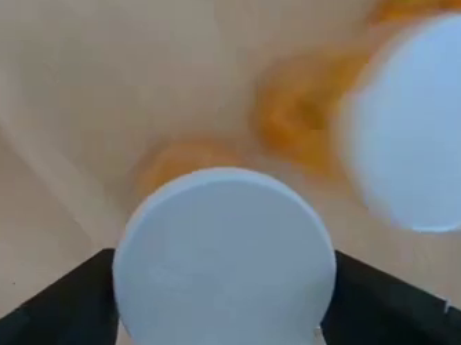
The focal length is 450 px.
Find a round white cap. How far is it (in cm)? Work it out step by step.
Location: (227, 257)
Edge pixels: (119, 310), (326, 233)
Size in pixels = √((326 - 119)² + (310 - 233)²) = 221 px
Actual size ≈ 4.5 cm
Depth = focal length · actual size / size in pixels = 450 · 4.5 / 221 = 9.2 cm
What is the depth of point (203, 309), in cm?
9.1
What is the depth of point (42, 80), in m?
0.275
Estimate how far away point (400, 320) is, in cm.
7.2
